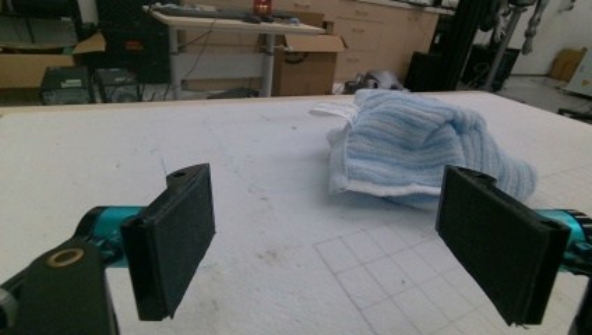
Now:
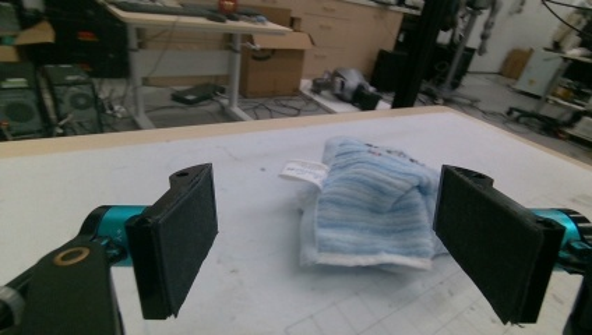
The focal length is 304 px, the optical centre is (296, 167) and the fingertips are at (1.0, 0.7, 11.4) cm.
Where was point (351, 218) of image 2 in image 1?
[381, 152]
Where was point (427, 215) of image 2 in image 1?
[463, 150]
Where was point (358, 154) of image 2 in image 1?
[389, 94]
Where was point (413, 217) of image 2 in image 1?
[447, 151]
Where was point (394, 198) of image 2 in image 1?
[426, 132]
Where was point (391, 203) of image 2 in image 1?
[423, 138]
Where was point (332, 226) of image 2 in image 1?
[362, 157]
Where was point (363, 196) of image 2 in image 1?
[394, 130]
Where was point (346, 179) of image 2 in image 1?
[377, 113]
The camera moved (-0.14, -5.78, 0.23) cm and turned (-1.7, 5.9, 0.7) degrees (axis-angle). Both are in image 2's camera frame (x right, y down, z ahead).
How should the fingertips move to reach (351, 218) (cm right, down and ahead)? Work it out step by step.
In image 1: (381, 152)
Lens distortion: small
With the camera's turn undone = (381, 152) rotated by (1.7, -5.9, -0.7) degrees = (348, 143)
Disparity in y = 143 - 218 = -75 px
Pixels from centre = 143 - 167 = -24 px
Depth = (focal length * move down - pixels from centre * move ahead) / disparity = (304 * (-5.78) - (-24) * 0.23) / (-75) = (-1757.12 - (-5.52)) / (-75) = -1751.6 / (-75) = 23.4 cm
Right of the camera = (x - centre x) * depth / focal length = (351 - 296) * 23.4 / 304 = 4.2 cm
Down from the camera = (y - centre y) * depth / focal length = (218 - 167) * 23.4 / 304 = 3.9 cm
Offset = (right, down, depth) - fingertips = (4.2, 3.9, 23.4) - (1.0, 0.7, 11.4) = (3.2, 3.2, 12.0) cm
Is that point where the fingertips would close? no
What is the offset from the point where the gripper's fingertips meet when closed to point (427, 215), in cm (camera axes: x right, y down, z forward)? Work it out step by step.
In image 1: (463, 150)
Lens distortion: small
With the camera's turn undone = (463, 150) rotated by (1.7, -5.9, -0.7) degrees = (424, 140)
Disparity in y = 140 - 215 = -75 px
Pixels from centre = 140 - 167 = -27 px
Depth = (focal length * move down - pixels from centre * move ahead) / disparity = (304 * (-5.78) - (-27) * 0.23) / (-75) = (-1757.12 - (-6.21)) / (-75) = -1750.91 / (-75) = 23.3 cm
Right of the camera = (x - centre x) * depth / focal length = (427 - 296) * 23.3 / 304 = 10.0 cm
Down from the camera = (y - centre y) * depth / focal length = (215 - 167) * 23.3 / 304 = 3.7 cm
Offset = (right, down, depth) - fingertips = (10.0, 3.7, 23.3) - (1.0, 0.7, 11.4) = (9.0, 3.0, 11.9) cm
Is that point where the fingertips would close? no
